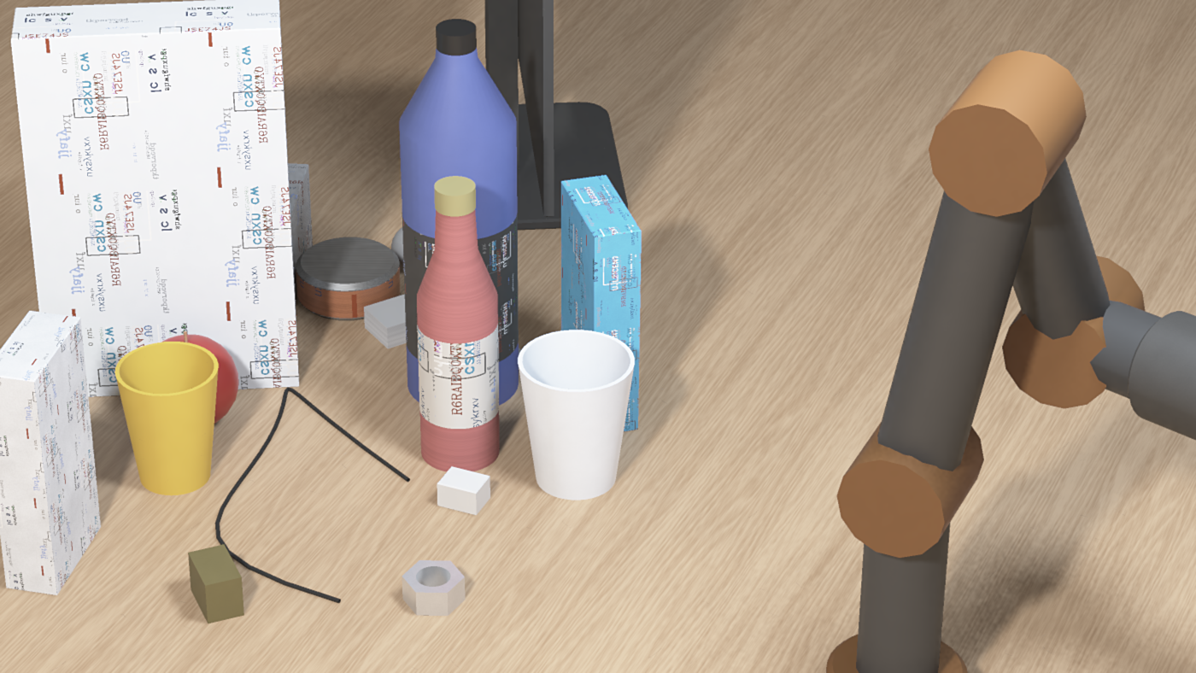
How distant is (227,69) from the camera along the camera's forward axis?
2266 mm

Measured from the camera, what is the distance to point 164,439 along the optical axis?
2253 millimetres

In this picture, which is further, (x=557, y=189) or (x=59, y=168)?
(x=557, y=189)

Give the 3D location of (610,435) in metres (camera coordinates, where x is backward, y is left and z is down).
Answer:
(-2.259, -0.009, 0.073)

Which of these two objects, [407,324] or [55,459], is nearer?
[55,459]

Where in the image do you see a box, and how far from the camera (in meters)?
(45, 453), 2.122 meters

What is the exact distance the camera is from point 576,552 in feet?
7.313

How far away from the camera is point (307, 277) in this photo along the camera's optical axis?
2497mm

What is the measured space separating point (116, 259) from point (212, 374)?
0.149 m

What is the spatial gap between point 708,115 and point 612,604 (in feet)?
2.483

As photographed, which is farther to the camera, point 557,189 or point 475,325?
point 557,189

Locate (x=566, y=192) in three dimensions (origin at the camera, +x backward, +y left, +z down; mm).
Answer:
(-2326, 24, -109)

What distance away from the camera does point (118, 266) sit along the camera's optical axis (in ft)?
7.688

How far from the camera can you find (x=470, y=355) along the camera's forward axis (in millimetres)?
2262

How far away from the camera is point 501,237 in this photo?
91.32 inches

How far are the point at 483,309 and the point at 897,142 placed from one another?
65.3 cm

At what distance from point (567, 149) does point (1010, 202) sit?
0.977m

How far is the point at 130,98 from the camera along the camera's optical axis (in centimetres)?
227.0
